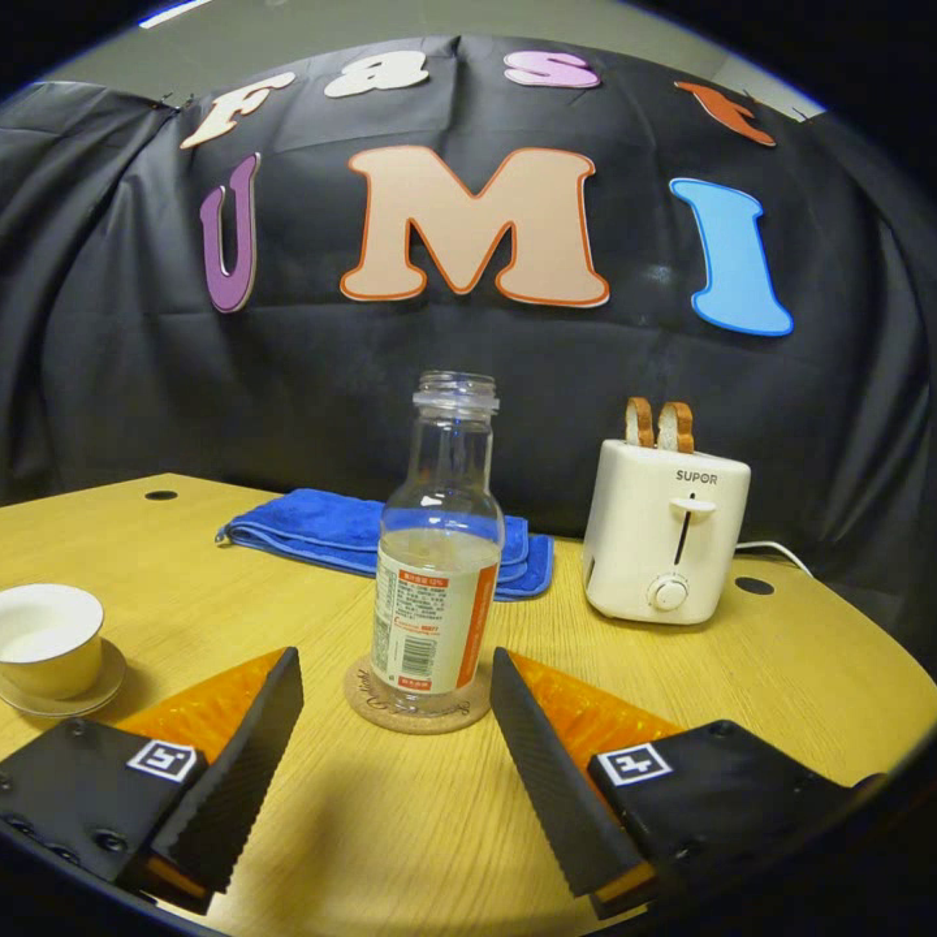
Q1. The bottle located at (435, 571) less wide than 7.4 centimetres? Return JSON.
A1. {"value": true}

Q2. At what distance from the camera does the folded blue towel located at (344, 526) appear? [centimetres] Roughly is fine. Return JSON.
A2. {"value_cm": 48}

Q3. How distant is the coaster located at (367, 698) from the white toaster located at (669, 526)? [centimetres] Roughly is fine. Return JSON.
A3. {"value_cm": 26}

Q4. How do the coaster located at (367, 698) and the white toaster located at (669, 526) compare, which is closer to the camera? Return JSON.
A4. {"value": "coaster"}

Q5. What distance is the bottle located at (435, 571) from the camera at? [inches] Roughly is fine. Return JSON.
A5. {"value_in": 7}

